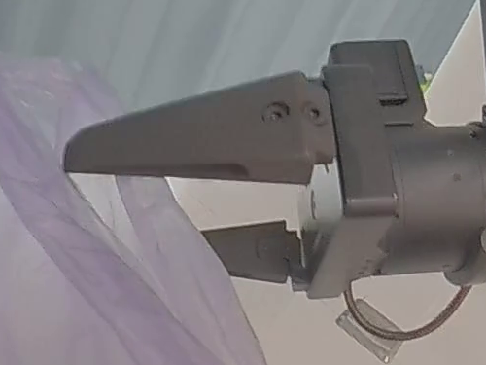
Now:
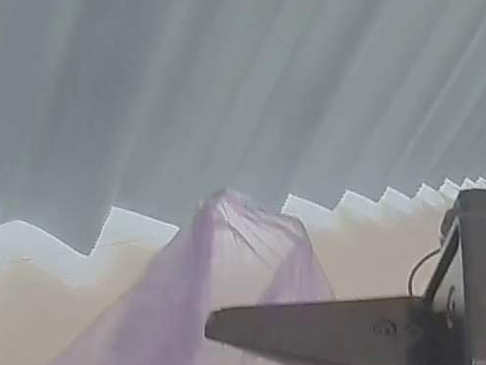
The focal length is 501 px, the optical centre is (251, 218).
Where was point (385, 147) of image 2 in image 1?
hidden
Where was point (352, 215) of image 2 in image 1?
hidden
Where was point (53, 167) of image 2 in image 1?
out of view
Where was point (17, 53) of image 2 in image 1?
out of view
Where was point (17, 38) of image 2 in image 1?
out of view
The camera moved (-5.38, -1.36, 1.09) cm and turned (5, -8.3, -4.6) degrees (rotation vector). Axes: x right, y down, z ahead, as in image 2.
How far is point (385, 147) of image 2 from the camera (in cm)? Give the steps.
Same point in image 1: hidden, so can't triangulate
Depth by eye ≈ 108.6 cm
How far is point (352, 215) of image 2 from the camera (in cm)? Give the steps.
Same point in image 1: hidden, so can't triangulate
Depth by eye ≈ 116.3 cm
